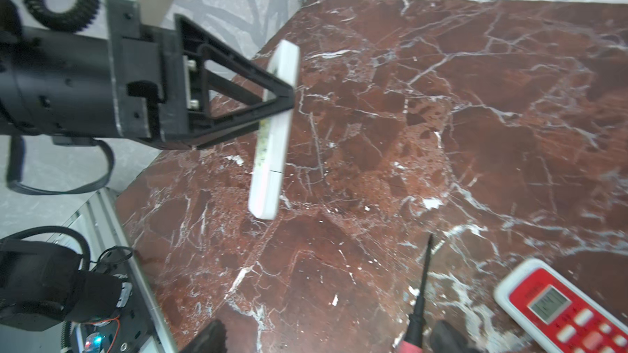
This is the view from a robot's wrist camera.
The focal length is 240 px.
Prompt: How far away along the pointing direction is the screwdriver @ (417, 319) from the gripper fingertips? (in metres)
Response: Looks like 0.091 m.

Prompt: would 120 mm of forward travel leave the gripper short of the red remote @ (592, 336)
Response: No.

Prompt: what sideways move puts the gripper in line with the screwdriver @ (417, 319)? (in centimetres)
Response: It's 9.0 cm right.

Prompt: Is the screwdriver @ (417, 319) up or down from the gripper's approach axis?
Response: The gripper should go down.

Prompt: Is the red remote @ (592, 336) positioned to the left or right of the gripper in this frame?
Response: Should be right.

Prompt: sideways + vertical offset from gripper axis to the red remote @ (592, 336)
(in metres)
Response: The gripper should go 0.209 m right and 0.085 m down.

